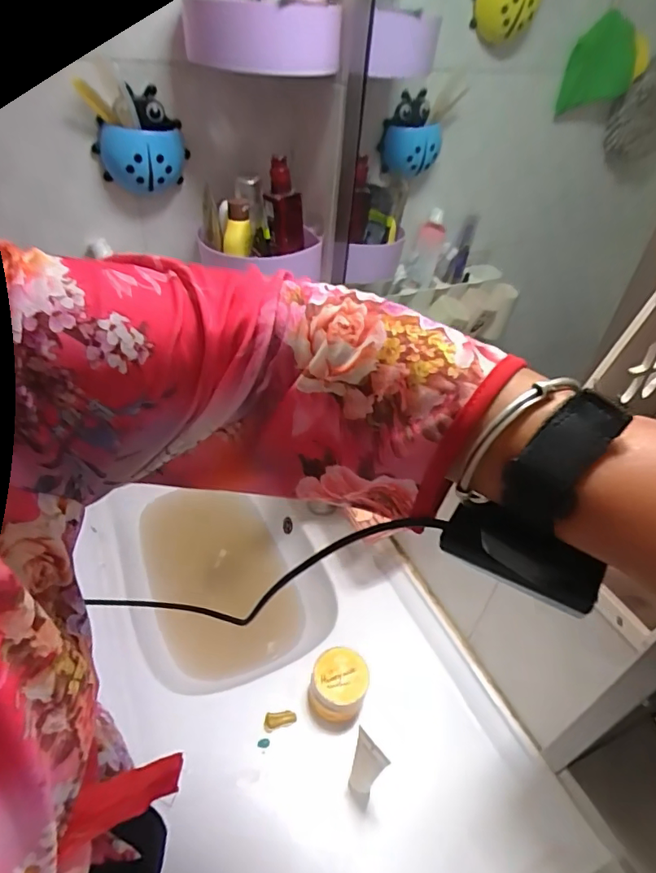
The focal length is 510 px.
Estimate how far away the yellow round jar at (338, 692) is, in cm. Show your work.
Edge pixels: (339, 647), (339, 728)
True size ≈ 10.3 cm
Size in the image = 728 - 647 = 81 px
Distance from the camera = focal length * true size / size in the image = 510 * 10.3 / 81 = 64.9 cm
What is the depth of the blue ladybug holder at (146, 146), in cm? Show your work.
Edge pixels: (149, 85), (149, 194)
True size ≈ 15.0 cm
Size in the image = 194 - 85 = 109 px
Distance from the camera = focal length * true size / size in the image = 510 * 15.0 / 109 = 70.2 cm
